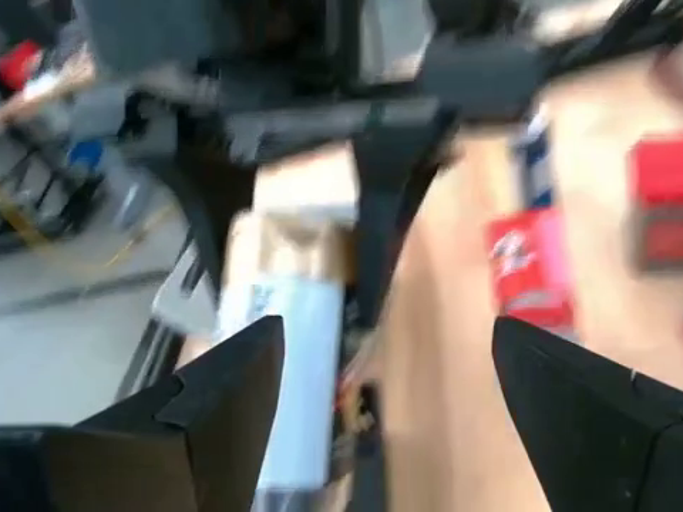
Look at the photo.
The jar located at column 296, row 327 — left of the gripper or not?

Yes

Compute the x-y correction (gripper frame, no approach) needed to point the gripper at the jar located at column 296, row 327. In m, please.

Left 0.029 m; down 0.021 m

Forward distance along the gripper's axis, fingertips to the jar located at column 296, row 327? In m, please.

Roughly 0.045 m

